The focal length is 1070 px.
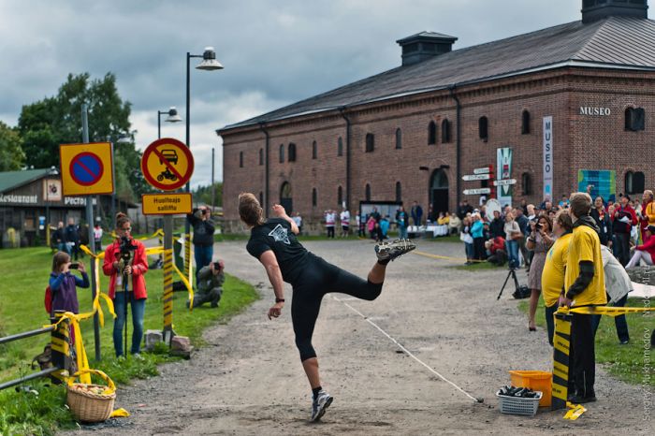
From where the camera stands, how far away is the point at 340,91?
233 ft

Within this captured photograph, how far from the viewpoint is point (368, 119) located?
6038cm

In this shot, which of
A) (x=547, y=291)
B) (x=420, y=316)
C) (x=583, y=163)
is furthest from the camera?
(x=583, y=163)

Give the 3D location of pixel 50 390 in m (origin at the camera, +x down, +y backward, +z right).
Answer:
(1.74, -10.84, -2.80)

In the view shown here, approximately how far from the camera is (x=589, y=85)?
45969mm

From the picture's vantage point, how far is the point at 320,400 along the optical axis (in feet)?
32.7

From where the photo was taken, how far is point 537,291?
16.3 m

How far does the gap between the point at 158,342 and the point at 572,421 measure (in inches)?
277

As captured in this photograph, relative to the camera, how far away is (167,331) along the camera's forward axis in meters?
15.5

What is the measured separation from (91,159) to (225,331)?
596 cm

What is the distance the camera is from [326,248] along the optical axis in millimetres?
45125

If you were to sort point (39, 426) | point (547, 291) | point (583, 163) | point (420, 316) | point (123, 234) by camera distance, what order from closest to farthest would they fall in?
point (39, 426)
point (547, 291)
point (123, 234)
point (420, 316)
point (583, 163)

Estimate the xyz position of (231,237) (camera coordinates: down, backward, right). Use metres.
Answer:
(1.17, -65.25, -5.84)

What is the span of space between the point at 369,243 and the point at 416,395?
36.2m

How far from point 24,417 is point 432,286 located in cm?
1664

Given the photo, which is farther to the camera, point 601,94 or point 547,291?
point 601,94

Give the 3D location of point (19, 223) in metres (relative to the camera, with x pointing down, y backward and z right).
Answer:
(0.34, -71.50, -20.56)

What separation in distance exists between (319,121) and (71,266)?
169 ft

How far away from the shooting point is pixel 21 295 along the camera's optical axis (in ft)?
113

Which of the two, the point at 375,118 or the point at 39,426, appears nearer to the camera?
the point at 39,426

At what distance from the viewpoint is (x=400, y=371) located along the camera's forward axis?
1346 centimetres

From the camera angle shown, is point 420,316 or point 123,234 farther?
point 420,316

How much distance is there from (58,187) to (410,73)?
2714cm
